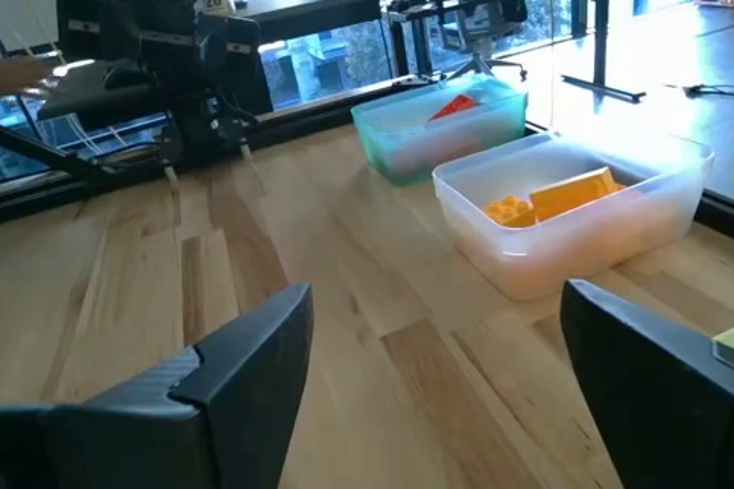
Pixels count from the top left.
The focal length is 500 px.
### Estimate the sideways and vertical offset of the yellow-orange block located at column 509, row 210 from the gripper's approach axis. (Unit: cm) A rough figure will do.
9 cm to the right, then 9 cm down

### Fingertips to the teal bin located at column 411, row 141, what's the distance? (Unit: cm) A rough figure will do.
roughly 43 cm

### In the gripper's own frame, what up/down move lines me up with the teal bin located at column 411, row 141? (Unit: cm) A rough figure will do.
5 cm down

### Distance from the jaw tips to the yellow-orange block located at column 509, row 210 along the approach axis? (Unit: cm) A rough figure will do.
roughly 30 cm

